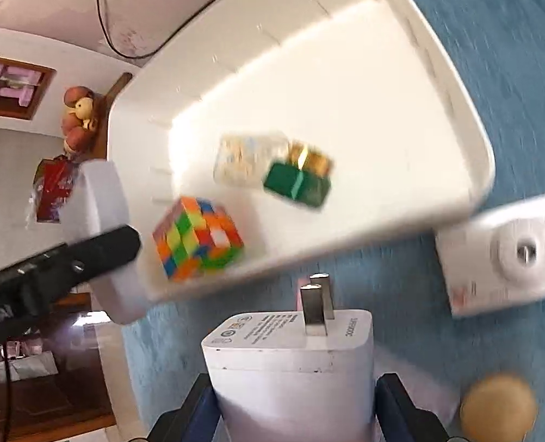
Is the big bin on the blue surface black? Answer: No, the bin is white.
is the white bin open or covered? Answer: It's open at the top, with no lid on it.
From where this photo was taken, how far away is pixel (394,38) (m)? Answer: Approximately 0.24 meters
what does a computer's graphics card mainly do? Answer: It renders images and video for display and can also speed up highly parallel calculations.
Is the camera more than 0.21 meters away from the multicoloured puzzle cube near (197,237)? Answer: Yes
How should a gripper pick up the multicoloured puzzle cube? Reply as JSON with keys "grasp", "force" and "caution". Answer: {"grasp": "close on two opposite faces", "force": "light to moderate", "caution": "avoid twisting the layers or hitting the bin wall"}
